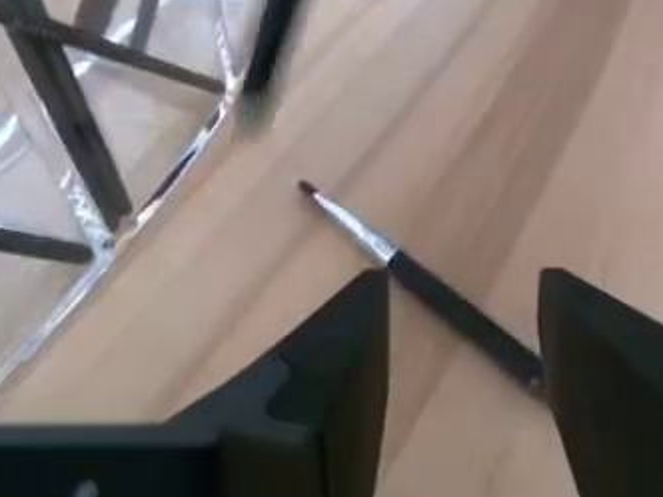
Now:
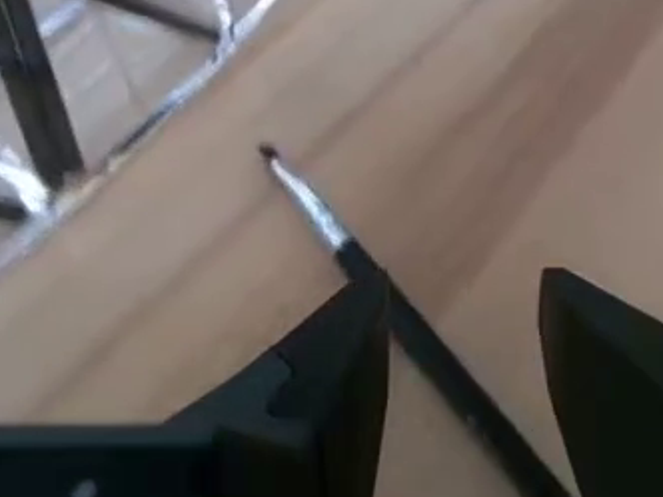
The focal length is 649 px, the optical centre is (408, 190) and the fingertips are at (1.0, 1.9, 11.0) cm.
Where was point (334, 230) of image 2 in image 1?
[382, 247]
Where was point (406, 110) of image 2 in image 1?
[418, 144]
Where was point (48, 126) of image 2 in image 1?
[105, 174]
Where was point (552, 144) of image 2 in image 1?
[542, 164]
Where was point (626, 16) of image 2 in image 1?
[577, 60]
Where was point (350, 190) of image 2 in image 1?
[387, 213]
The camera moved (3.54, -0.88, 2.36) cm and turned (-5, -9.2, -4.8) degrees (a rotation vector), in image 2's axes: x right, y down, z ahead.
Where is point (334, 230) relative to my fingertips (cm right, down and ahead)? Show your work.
Match in image 1: (382, 247)
Lens distortion: small
With the camera's turn undone = (382, 247) rotated by (5, 9.2, 4.8) degrees = (484, 192)
Parallax in x = 484 − 334 = 150 px
Pixels from centre = 484 − 408 = 76 px
Depth = (focal length × move right − pixels from centre × move ahead) ÷ parallax = (649 × 3.54 − 76 × 2.36) ÷ 150 = (2297.46 − 179.36) ÷ 150 = 2118.1 ÷ 150 = 14.1 cm
Right of the camera = (x − centre x) × depth ÷ focal length = (334 − 408) × 14.1 ÷ 649 = -1.6 cm
Down from the camera = (y − centre y) × depth ÷ focal length = (230 − 190) × 14.1 ÷ 649 = 0.9 cm
From the fingertips = (right, down, depth) − fingertips = (-1.6, 0.9, 14.1) − (1.0, 1.9, 11.0) = (-2.6, -1.0, 3.1) cm
Between the fingers? no
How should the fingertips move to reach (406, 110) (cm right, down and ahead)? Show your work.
Match in image 1: (418, 144)
Lens distortion: small
With the camera's turn undone = (418, 144) rotated by (5, 9.2, 4.8) degrees = (530, 91)
Parallax in x = 530 − 406 = 124 px
Pixels from centre = 530 − 408 = 122 px
Depth = (focal length × move right − pixels from centre × move ahead) ÷ parallax = (649 × 3.54 − 122 × 2.36) ÷ 124 = (2297.46 − 287.92) ÷ 124 = 2009.54 ÷ 124 = 16.2 cm
Right of the camera = (x − centre x) × depth ÷ focal length = (406 − 408) × 16.2 ÷ 649 = 0.0 cm
Down from the camera = (y − centre y) × depth ÷ focal length = (110 − 190) × 16.2 ÷ 649 = -2.0 cm
From the fingertips = (right, down, depth) − fingertips = (0.0, -2.0, 16.2) − (1.0, 1.9, 11.0) = (-1.0, -3.9, 5.2) cm
Between the fingers? no
